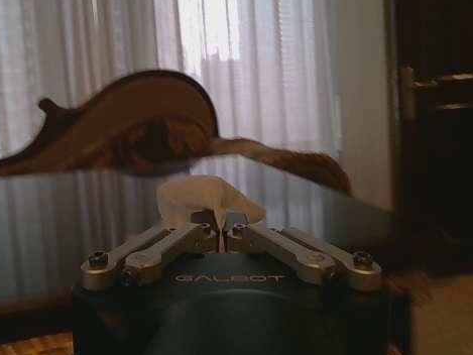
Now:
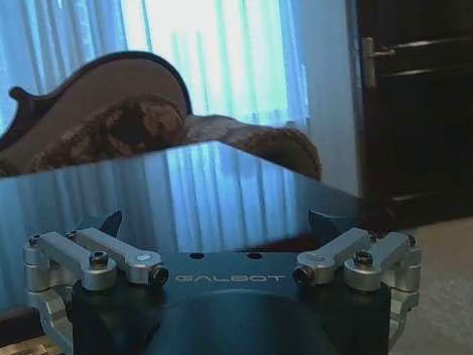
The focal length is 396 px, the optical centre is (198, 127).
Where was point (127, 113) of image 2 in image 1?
[152, 130]
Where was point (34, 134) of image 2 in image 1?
[59, 147]
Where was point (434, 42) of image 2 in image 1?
out of view
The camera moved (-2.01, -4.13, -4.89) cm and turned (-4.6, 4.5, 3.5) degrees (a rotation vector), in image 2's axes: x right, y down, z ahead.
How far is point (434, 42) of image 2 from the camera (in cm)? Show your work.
Same point in image 1: out of view, so can't triangulate
Estimated depth ≈ 185.9 cm
